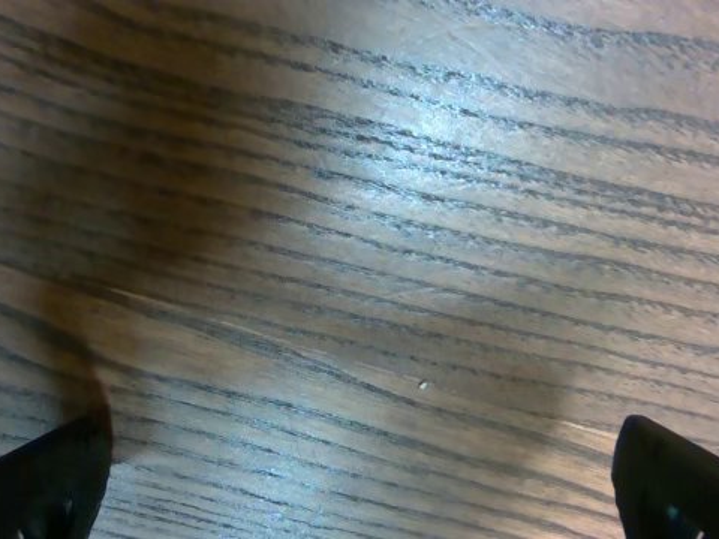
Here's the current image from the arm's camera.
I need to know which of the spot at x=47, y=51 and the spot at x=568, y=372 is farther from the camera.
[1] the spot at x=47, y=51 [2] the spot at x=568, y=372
[2]
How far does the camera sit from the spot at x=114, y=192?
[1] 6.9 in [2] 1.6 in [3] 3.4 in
[3]
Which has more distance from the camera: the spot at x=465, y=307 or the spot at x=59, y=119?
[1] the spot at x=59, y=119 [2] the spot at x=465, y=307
[2]
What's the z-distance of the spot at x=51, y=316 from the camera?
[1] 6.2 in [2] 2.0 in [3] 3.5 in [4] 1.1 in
[3]
